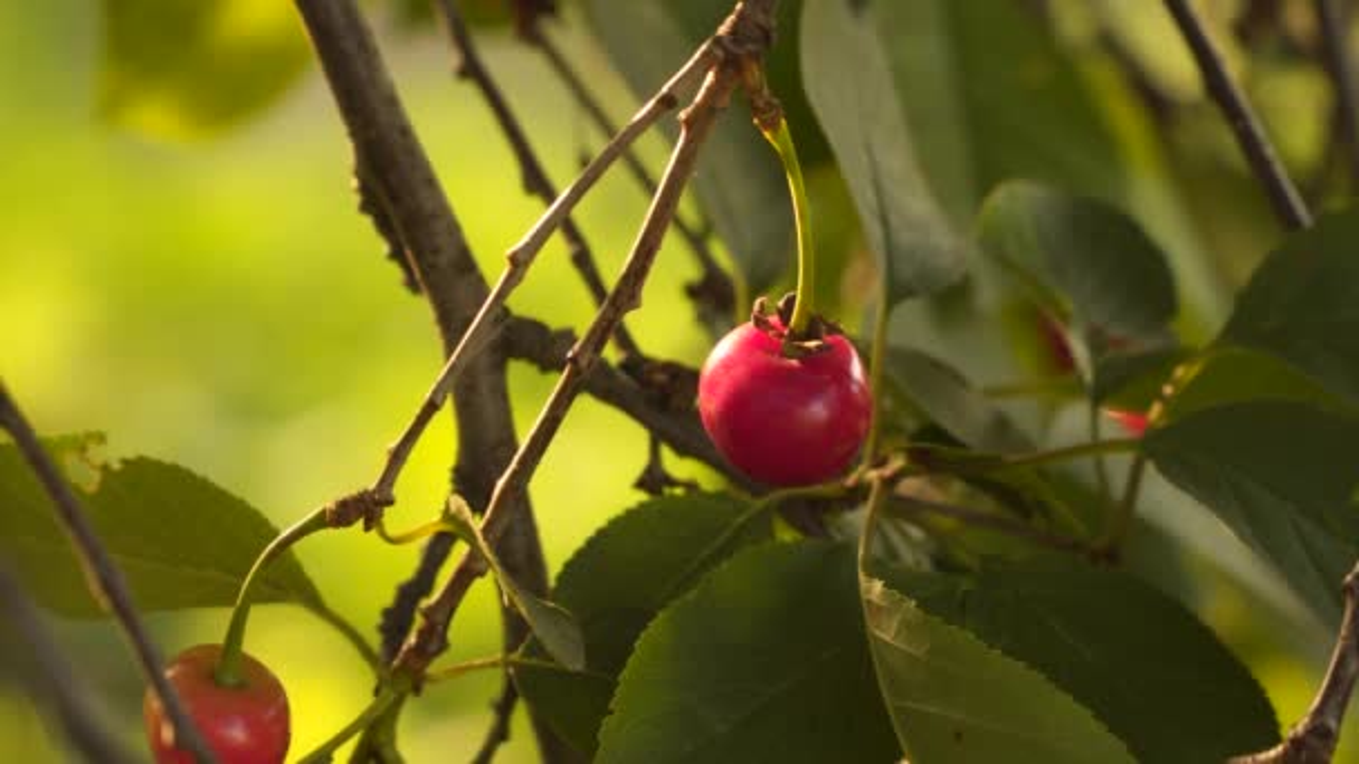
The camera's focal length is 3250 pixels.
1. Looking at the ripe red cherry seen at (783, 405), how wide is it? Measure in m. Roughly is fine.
0.02 m
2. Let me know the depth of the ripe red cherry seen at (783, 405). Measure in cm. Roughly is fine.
36 cm
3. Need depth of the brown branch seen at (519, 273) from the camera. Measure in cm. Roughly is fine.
34 cm
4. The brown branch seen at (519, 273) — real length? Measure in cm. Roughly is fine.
6 cm
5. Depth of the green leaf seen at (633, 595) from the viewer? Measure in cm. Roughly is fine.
37 cm
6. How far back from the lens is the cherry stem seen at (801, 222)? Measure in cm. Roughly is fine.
35 cm
